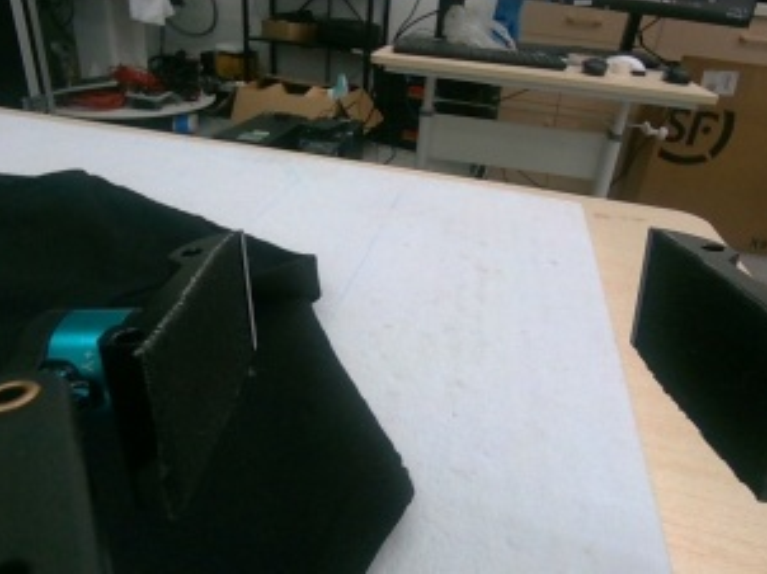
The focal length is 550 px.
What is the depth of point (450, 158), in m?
1.927
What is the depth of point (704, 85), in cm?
187.0
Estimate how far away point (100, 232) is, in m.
0.266
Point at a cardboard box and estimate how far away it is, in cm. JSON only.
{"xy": [270, 95], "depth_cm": 239.2}
